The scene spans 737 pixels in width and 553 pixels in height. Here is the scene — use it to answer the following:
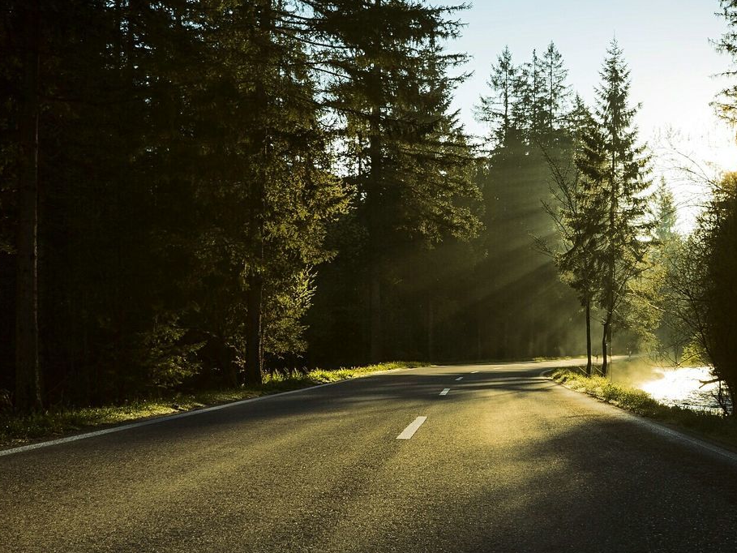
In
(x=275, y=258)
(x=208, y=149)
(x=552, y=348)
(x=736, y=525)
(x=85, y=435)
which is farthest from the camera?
(x=552, y=348)

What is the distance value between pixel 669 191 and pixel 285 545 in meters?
13.9

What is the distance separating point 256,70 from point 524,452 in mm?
11024

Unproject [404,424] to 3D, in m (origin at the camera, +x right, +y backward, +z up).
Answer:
(0.48, -8.51, -1.89)

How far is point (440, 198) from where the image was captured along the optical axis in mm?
33356

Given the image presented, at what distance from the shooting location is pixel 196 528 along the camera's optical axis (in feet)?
13.1

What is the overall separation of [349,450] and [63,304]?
12.6m

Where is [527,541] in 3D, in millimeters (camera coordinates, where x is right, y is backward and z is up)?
(888, -3692, -1472)

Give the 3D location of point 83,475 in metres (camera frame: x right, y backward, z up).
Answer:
(-2.25, -5.42, -1.57)

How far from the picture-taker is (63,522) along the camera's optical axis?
414cm

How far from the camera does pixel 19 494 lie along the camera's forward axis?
482 cm

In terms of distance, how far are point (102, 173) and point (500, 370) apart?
19.0 meters

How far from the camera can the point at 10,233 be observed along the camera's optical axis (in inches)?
509

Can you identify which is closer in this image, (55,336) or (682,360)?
(682,360)

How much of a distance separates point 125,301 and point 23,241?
5.20m

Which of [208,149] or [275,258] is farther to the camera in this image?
[275,258]

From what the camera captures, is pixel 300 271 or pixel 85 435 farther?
pixel 300 271

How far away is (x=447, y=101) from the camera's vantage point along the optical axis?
147 feet

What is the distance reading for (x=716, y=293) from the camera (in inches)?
441

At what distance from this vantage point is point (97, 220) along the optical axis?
15.6 meters

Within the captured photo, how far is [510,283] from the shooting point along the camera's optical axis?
194ft

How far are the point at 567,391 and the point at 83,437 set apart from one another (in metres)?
11.6

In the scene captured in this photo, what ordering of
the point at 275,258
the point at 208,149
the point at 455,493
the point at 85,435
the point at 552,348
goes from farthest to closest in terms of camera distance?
the point at 552,348, the point at 275,258, the point at 208,149, the point at 85,435, the point at 455,493
